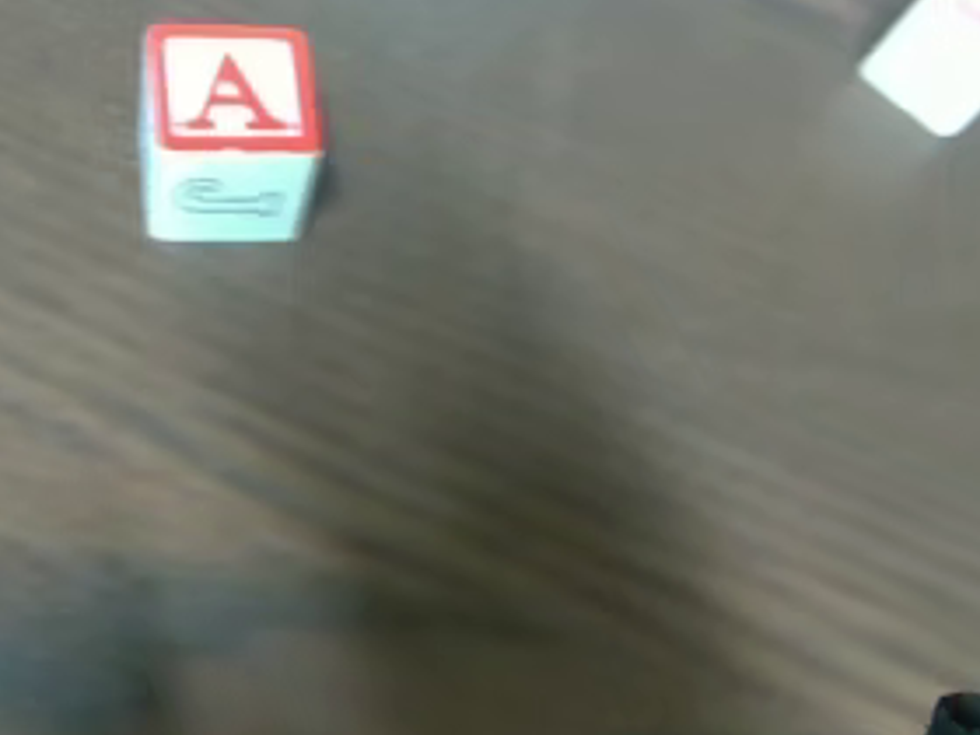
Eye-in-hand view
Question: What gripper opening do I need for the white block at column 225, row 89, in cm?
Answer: approx. 3.2 centimeters

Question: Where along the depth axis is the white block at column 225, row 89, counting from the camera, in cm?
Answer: approx. 20.9 centimeters

